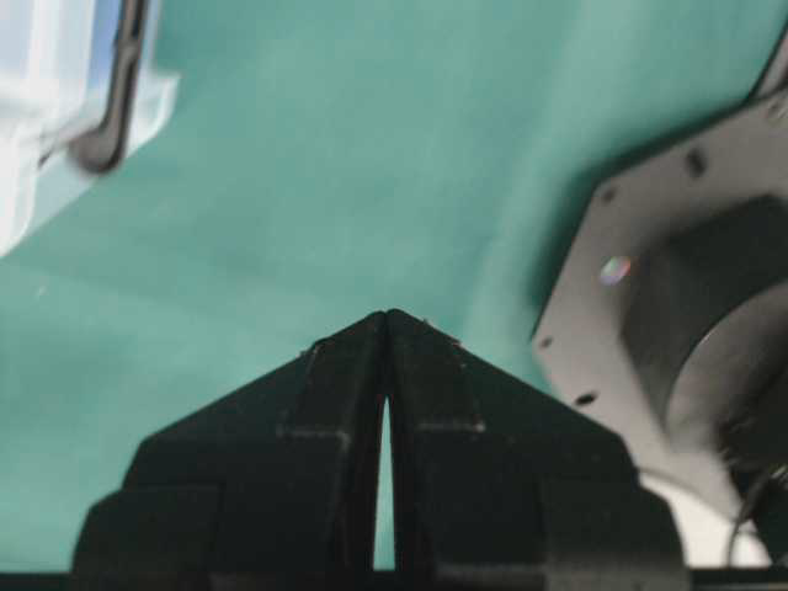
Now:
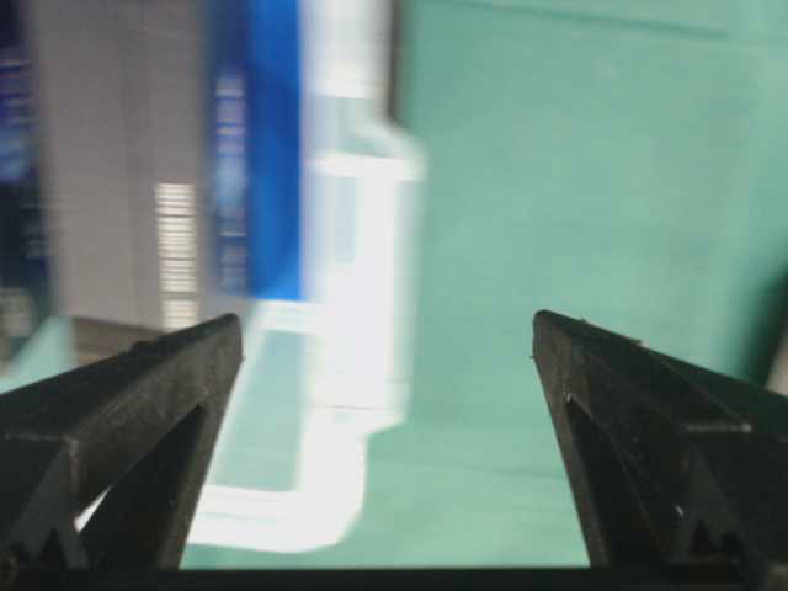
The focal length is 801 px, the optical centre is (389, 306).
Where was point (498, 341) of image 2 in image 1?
[306, 198]
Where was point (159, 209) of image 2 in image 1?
out of view
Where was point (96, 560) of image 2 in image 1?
on the gripper
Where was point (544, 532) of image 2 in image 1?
hidden
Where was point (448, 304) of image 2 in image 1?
[259, 149]
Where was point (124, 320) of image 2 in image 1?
out of view
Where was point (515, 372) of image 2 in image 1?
[321, 234]
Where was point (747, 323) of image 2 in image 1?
[554, 218]
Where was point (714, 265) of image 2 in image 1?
[526, 150]
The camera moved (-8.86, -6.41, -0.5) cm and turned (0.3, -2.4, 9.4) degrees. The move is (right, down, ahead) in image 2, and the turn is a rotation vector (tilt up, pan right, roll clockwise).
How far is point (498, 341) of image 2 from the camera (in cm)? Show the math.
Match in image 1: (306, 198)
Lens distortion: small
With the camera's turn undone = (306, 198) rotated by (-0.3, 2.4, -9.4) degrees = (324, 215)
Parallax in x = 324 - 498 = -174 px
Pixels from centre = 324 - 389 = -65 px
Depth = (focal length · move right - pixels from centre · move ahead) / parallax = (801 · (-8.86) - (-65) · (-0.5)) / (-174) = (-7096.86 - 32.5) / (-174) = -7129.36 / (-174) = 41.0 cm
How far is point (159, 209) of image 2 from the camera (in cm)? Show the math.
Match in image 1: out of view, so can't triangulate
Depth by eye ≈ 26.2 cm
